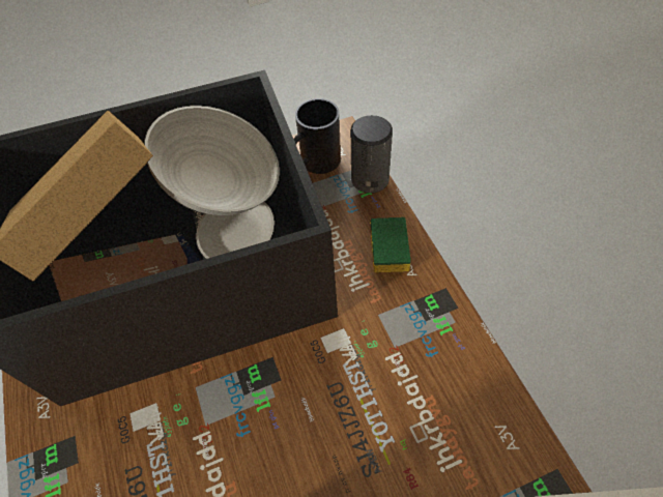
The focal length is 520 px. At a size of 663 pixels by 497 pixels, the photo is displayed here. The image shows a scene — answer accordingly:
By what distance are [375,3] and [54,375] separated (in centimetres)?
219.9

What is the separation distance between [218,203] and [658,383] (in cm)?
126.8

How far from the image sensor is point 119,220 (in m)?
0.87

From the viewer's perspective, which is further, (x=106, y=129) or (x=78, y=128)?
(x=78, y=128)

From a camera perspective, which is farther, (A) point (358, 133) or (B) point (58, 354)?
(A) point (358, 133)

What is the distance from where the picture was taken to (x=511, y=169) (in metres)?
1.77

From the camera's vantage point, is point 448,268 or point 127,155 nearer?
point 127,155

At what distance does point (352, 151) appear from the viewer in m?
0.83

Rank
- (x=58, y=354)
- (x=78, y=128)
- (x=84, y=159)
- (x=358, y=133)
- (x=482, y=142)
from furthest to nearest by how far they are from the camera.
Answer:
(x=482, y=142) → (x=358, y=133) → (x=78, y=128) → (x=58, y=354) → (x=84, y=159)

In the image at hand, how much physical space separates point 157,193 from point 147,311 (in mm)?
314

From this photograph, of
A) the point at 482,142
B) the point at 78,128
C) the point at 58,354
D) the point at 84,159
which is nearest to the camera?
the point at 84,159

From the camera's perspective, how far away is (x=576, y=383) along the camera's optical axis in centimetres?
135.5

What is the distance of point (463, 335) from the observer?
736mm

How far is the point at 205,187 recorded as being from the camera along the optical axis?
2.252ft

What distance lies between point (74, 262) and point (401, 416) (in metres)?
0.48

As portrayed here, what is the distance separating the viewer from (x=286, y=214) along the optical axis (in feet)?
2.84

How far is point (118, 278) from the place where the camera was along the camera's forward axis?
70.9 centimetres

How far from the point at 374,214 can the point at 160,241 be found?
0.34 meters

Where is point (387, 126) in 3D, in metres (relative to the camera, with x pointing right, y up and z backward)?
(0.088, 0.189, -0.802)

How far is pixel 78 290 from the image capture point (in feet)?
2.22

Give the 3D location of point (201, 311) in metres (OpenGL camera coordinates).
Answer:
(-0.157, -0.076, -0.626)

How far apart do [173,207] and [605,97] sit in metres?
1.75

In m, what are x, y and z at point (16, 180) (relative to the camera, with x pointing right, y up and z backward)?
(-0.451, 0.097, -0.740)
